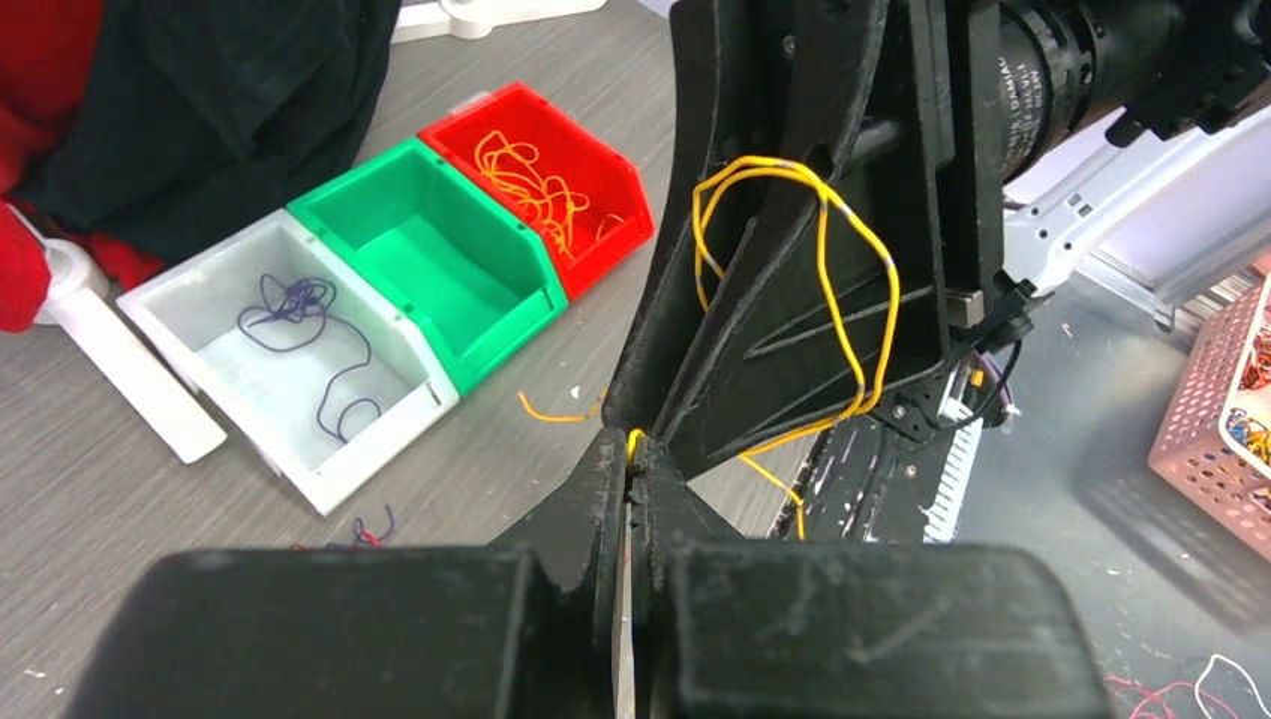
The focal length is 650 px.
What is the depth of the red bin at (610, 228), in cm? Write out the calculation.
Actual size ≈ 18.5 cm
Opposite edges: (479, 100), (623, 256)
Size in pixels = √((623 − 479)² + (256 − 100)²) = 212 px
Distance from the camera = focal length × actual size ÷ size in pixels = 650 × 18.5 ÷ 212 = 56.7 cm
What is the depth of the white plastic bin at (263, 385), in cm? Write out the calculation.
Actual size ≈ 18.5 cm
Opposite edges: (201, 254), (398, 451)
Size in pixels = √((398 − 201)² + (451 − 254)²) = 279 px
Distance from the camera = focal length × actual size ÷ size in pixels = 650 × 18.5 ÷ 279 = 43.1 cm
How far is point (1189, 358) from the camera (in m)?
0.715
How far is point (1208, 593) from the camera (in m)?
0.573
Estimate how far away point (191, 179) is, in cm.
46.5
